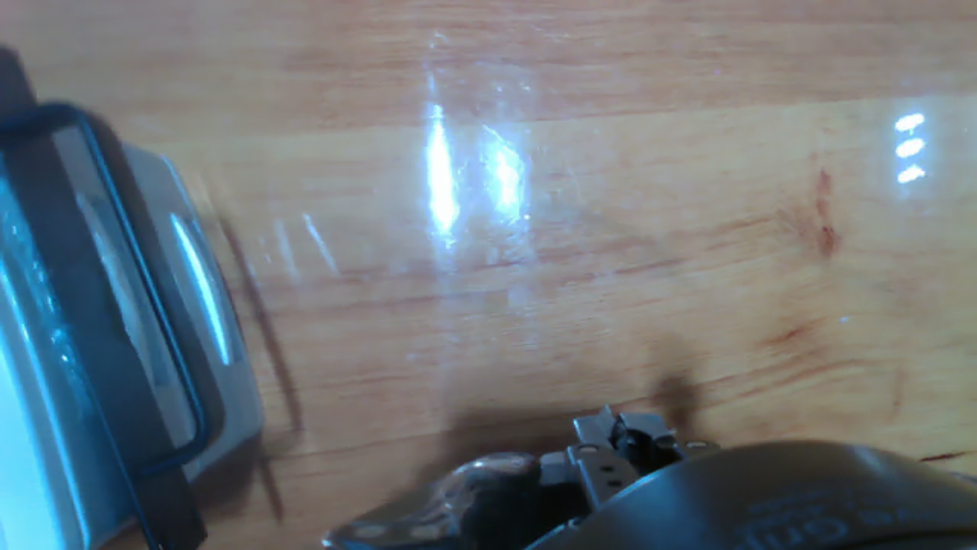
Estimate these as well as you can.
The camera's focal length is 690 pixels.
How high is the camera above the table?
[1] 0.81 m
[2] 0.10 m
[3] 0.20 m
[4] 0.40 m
4
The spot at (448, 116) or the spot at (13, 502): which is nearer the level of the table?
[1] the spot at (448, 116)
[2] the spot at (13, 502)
1
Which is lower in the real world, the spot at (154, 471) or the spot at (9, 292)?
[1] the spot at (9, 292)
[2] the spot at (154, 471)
2
